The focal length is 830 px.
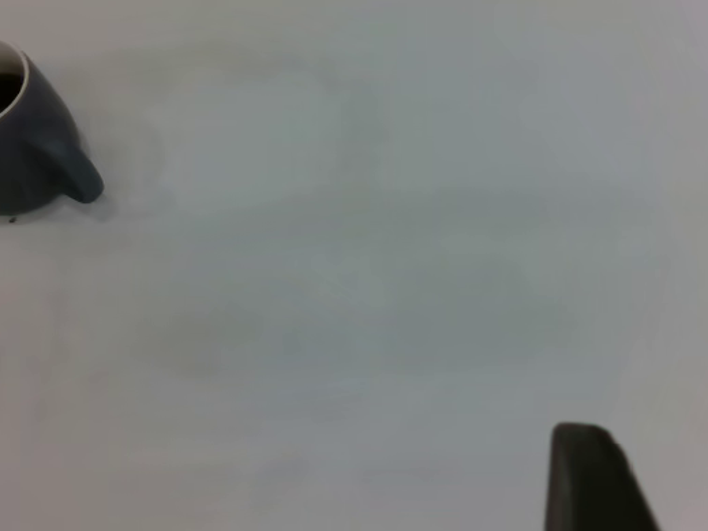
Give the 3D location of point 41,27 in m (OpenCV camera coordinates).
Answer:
(-0.235, -0.179, 0.629)

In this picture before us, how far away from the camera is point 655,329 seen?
50.8 centimetres

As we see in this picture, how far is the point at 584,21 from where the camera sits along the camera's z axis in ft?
2.06

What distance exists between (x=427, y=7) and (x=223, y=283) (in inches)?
10.80

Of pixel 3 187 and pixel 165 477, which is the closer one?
pixel 165 477

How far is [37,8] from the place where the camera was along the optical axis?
0.64m

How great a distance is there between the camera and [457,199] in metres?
0.55

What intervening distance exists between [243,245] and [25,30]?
0.836ft

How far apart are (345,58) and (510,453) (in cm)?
31.1

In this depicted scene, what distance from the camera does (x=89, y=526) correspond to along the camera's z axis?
457mm

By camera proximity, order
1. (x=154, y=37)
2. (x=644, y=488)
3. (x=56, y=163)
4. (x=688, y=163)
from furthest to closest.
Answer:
(x=154, y=37) → (x=688, y=163) → (x=56, y=163) → (x=644, y=488)

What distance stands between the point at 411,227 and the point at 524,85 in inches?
5.76

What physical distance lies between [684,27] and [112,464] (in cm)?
50.4

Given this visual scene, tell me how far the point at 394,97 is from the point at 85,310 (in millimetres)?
257

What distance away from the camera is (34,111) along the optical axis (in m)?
0.50

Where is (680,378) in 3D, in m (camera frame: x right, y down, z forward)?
(0.192, 0.067, 0.493)

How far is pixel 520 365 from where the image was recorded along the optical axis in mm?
498

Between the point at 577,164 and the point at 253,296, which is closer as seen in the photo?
the point at 253,296

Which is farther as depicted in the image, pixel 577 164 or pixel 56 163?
pixel 577 164

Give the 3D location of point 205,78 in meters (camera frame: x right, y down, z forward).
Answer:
(-0.108, -0.136, 0.605)

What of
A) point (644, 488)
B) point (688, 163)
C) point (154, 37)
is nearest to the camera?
point (644, 488)

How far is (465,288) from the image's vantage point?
0.52 metres

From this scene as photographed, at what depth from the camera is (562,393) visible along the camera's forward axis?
489 mm
